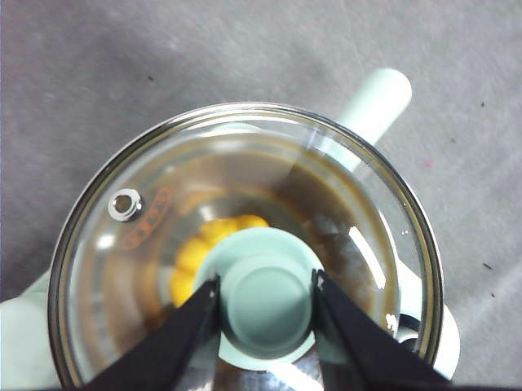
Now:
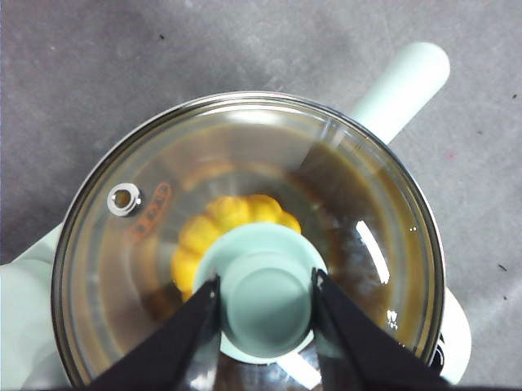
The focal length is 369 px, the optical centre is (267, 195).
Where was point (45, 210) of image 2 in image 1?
[50, 246]
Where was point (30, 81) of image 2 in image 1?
[31, 128]
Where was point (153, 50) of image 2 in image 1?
[143, 91]
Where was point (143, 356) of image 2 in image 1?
on the gripper
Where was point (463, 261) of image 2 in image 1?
[449, 263]
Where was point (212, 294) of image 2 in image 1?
on the gripper
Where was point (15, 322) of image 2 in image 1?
[29, 350]
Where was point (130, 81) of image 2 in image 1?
[124, 121]
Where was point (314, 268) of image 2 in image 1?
moved
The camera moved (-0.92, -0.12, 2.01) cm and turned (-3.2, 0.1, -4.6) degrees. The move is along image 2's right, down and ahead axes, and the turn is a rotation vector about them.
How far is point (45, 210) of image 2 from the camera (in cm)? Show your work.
In image 1: (50, 246)
Lens distortion: small
With the camera's turn undone = (50, 246) rotated by (3.2, -0.1, 4.6) degrees = (48, 208)
Shift in x = 48 - 45 = 3 px, too small to triangulate
Depth by eye ~ 28.6 cm
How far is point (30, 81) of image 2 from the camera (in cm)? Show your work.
In image 1: (31, 128)
Lens distortion: small
With the camera's turn undone = (31, 128) rotated by (3.2, -0.1, 4.6) degrees = (34, 87)
Shift in y = 87 - 81 = 6 px, too small to triangulate
Depth by eye ~ 29.4 cm
